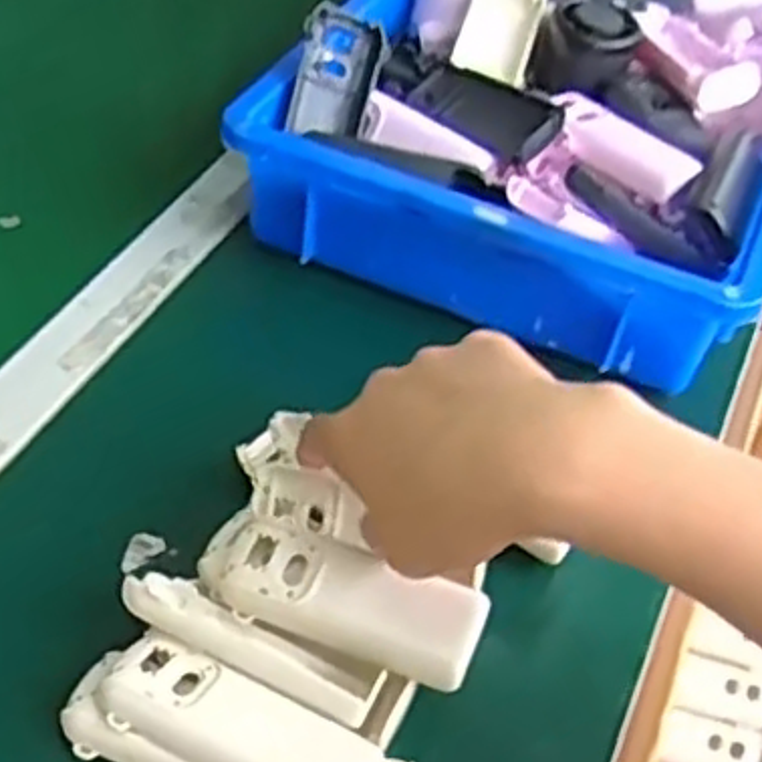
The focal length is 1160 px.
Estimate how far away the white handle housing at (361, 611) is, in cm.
46.3
